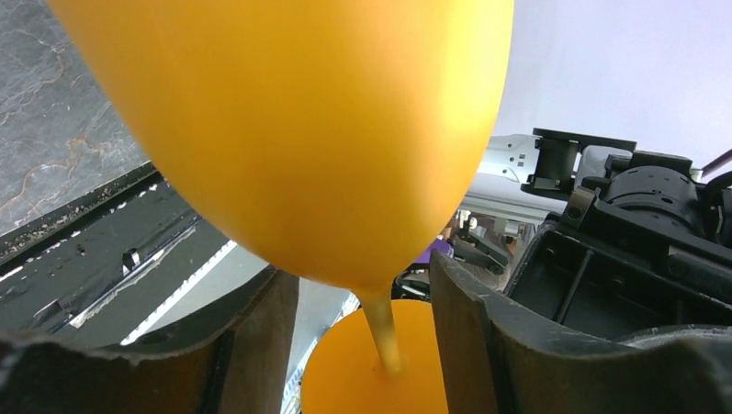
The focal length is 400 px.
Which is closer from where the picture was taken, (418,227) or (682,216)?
(418,227)

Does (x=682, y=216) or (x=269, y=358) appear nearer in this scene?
(x=269, y=358)

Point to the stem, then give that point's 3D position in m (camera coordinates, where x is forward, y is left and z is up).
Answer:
[382,330], at (0.127, -0.005, -0.040)

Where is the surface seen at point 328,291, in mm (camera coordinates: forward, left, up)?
(797, 75, -169)

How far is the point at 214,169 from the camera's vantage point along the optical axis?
3.13 inches

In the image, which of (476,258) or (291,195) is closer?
(291,195)

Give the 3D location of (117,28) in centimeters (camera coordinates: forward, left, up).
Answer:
(6.2, 3.9, 2.8)

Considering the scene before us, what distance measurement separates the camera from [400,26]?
0.064 m

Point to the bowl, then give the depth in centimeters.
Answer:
[322, 124], 7.2 centimeters

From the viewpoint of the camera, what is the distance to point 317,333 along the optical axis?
2.573 ft

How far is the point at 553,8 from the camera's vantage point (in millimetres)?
633

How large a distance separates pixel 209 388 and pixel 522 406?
0.050m

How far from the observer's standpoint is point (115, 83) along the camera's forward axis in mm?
71

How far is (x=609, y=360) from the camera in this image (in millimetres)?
42

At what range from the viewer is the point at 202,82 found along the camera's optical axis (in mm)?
67

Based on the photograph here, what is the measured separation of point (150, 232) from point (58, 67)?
15.2 centimetres

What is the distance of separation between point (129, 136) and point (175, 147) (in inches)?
11.77

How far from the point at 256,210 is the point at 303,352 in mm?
710

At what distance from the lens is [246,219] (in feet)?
0.293
